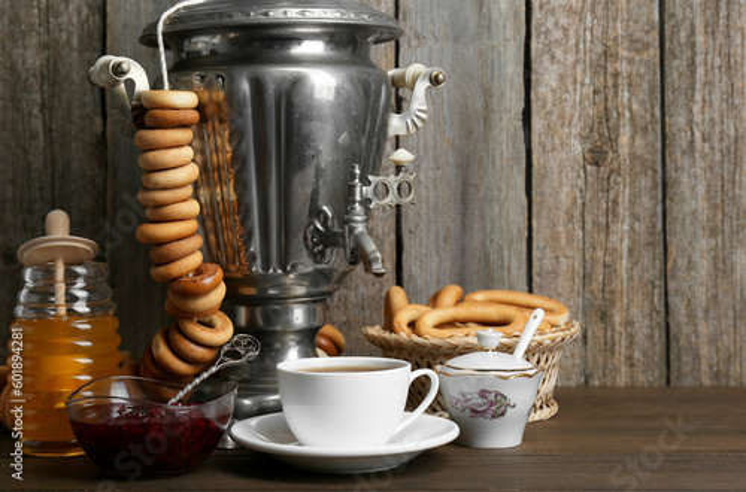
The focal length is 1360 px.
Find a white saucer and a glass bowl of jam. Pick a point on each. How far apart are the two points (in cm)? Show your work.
White saucer: at (340, 458), depth: about 89.6 cm
Glass bowl of jam: at (148, 424), depth: about 89.9 cm
Gap in the image plane: about 12.9 cm
Depth gap = 89.9 - 89.6 = 0.3 cm
Distance = sqrt(gap in the image plane^2 + depth gap^2) = sqrt(12.9^2 + 0.3^2) = 12.9 cm
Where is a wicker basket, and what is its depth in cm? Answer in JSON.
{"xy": [466, 345], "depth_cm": 103.4}
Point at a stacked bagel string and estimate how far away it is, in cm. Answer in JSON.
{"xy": [176, 240], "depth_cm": 99.6}
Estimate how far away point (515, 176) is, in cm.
125.2
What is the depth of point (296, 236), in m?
1.042
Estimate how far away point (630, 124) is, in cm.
125.0
